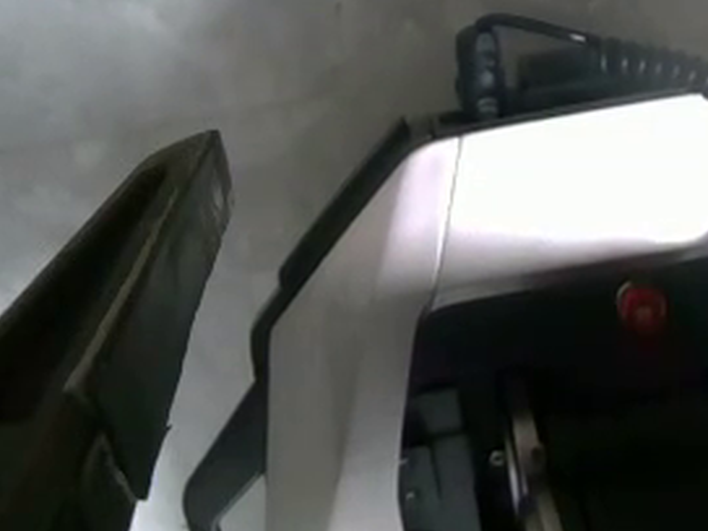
[INFO] point (368,97) depth estimate: 0.69 m
[INFO] point (420,396) depth estimate: 0.53 m
[INFO] point (305,16) depth estimate: 0.67 m
[INFO] point (180,32) depth estimate: 0.68 m
[INFO] point (462,269) depth estimate: 0.48 m
